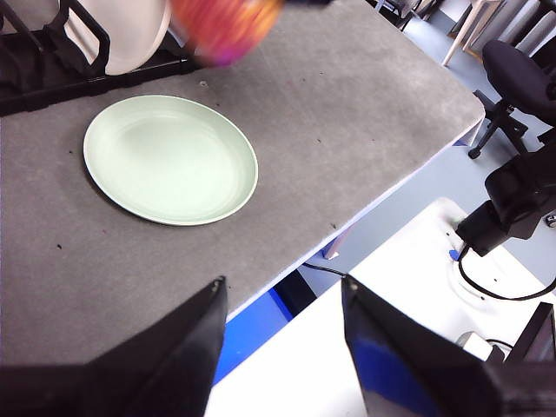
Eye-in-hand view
- depth diff pixel <498, 122> - pixel <5, 263> (inches): 83
- pixel <220, 129> camera range (inches): 21
- depth to pixel <431, 120> (inches): 31
- pixel <296, 389> depth (inches): 15
- Euclidean pixel <5, 263>–pixel <498, 122> (inches): 106
- sensor-to-pixel <461, 301> distance (inches): 21
- pixel <255, 188> camera distance (inches): 20
